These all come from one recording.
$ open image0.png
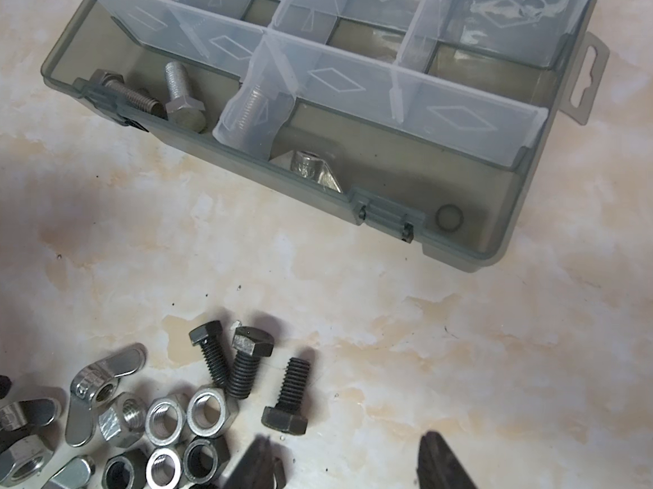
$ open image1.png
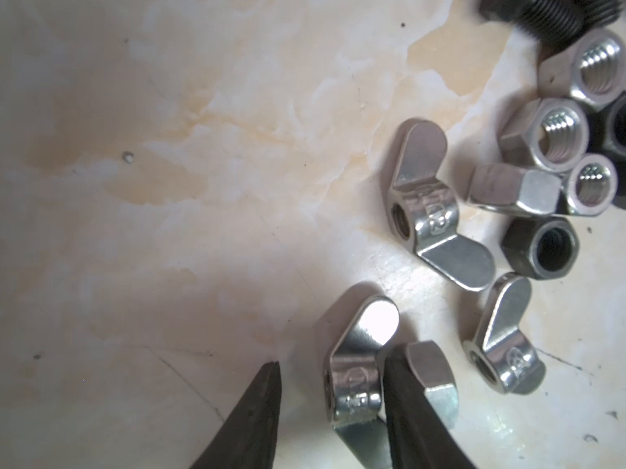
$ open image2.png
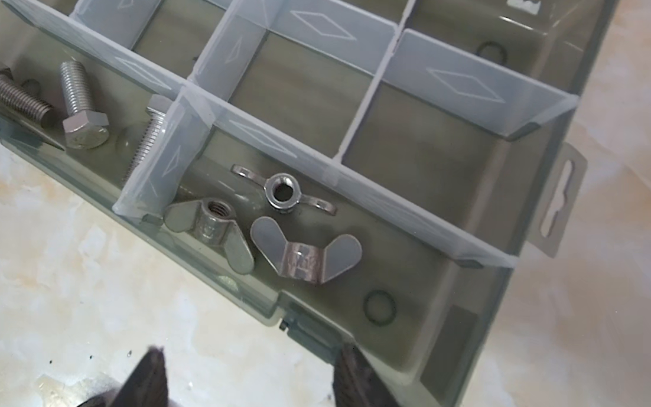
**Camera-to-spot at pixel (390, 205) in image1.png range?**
0.092 m

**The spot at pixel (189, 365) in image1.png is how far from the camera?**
0.099 m

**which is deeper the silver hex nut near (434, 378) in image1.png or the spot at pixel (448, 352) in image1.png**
the spot at pixel (448, 352) in image1.png

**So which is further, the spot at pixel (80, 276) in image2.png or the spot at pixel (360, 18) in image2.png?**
the spot at pixel (80, 276) in image2.png

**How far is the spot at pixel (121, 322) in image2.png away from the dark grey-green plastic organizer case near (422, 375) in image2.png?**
0.150 m

